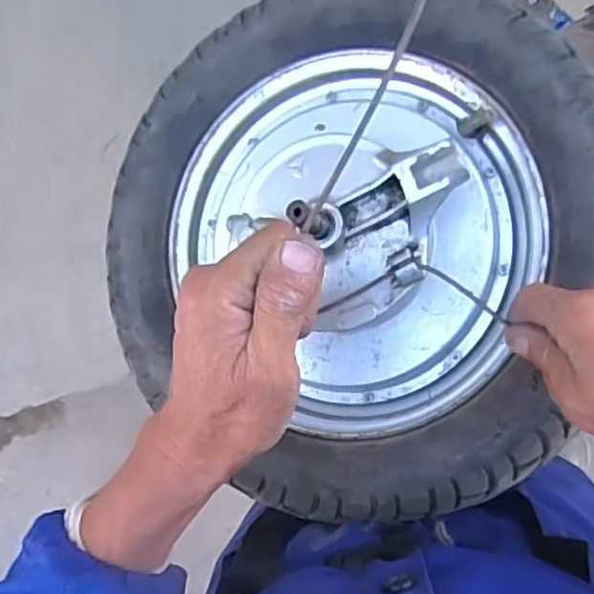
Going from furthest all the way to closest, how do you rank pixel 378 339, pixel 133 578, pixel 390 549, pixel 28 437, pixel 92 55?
pixel 28 437 > pixel 92 55 > pixel 378 339 > pixel 390 549 > pixel 133 578

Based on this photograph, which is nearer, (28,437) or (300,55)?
(300,55)

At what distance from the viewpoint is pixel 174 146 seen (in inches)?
20.07

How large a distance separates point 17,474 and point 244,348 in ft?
5.459

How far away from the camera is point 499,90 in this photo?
0.434m

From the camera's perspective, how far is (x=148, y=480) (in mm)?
329

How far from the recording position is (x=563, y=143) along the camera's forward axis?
413mm

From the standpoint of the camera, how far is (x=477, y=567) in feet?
1.058

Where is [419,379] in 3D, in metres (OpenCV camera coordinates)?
(0.086, 0.058, 0.454)

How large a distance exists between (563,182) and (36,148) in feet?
4.794

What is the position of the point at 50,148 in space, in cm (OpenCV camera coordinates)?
(-57.4, -34.5, 161.8)

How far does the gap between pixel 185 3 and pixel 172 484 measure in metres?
1.369

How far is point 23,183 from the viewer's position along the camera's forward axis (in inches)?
64.56

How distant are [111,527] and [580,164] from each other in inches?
13.60

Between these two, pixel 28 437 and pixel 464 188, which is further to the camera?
pixel 28 437

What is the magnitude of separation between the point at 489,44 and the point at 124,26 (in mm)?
1265

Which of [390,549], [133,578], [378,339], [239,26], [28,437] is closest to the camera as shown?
[133,578]

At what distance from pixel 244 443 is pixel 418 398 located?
0.581ft

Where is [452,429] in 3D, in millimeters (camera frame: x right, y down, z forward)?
(102, 87, 420)

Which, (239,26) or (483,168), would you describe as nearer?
(483,168)

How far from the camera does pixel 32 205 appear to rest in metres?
1.647

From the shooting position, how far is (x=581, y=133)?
0.409 meters

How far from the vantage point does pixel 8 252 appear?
66.20 inches
